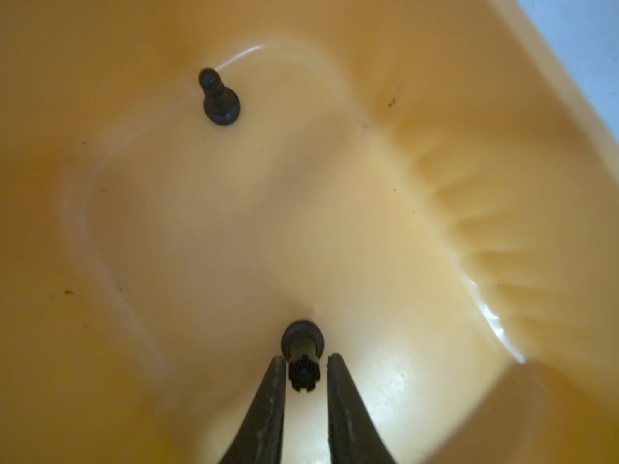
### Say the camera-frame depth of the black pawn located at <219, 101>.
I'd estimate 10.8 centimetres.

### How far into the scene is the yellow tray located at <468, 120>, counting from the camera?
Its depth is about 8.3 centimetres.

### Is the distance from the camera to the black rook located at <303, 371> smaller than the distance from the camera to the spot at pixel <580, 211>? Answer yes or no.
No

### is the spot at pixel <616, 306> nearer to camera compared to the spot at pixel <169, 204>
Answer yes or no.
Yes

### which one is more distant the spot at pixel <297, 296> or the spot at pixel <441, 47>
The spot at pixel <297, 296> lies farther out.

